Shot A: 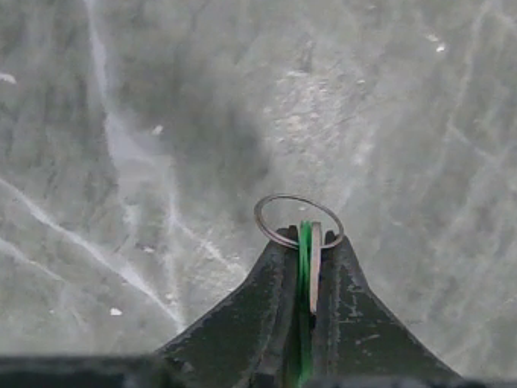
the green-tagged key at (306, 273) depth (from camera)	11.6 cm
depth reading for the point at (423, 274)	20.2 cm
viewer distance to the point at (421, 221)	19.4 cm
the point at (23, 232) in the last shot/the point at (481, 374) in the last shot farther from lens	the point at (481, 374) in the last shot
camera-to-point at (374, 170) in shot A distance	18.4 cm
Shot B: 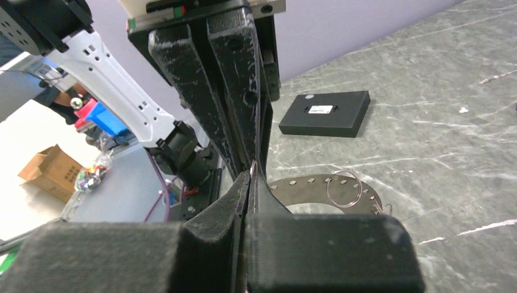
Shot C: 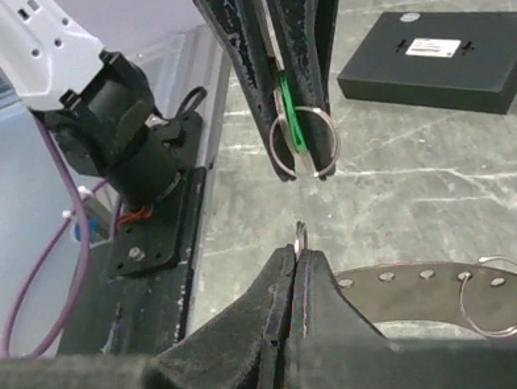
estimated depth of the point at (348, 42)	60.5 cm
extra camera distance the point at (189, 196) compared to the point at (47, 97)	10.5 cm
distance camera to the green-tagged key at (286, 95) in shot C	14.5 cm
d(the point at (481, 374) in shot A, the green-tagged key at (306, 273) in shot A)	13.8 cm
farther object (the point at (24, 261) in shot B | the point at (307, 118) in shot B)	the point at (307, 118) in shot B
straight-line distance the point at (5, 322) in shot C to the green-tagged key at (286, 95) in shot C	50.4 cm
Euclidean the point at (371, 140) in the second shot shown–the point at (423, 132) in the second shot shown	7.7 cm
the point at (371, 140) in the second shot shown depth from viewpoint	44.4 cm
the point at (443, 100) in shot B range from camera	43.2 cm
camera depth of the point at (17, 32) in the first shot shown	15.1 cm
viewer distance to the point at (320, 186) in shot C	48.6 cm
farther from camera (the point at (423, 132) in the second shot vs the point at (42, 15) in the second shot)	the point at (423, 132) in the second shot
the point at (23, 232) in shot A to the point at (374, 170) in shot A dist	9.2 cm
